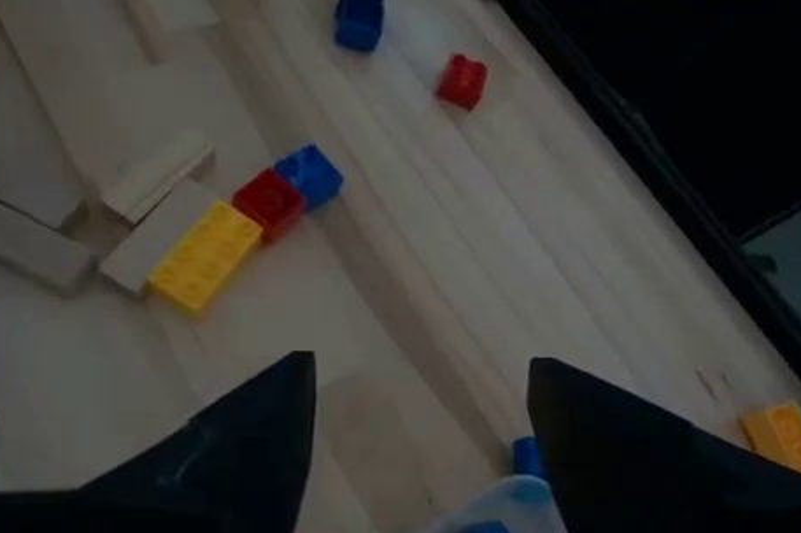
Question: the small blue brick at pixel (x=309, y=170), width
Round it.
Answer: 4 cm

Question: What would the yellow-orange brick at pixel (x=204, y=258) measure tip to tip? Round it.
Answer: 6 cm

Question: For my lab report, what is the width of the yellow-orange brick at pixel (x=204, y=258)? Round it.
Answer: 3 cm

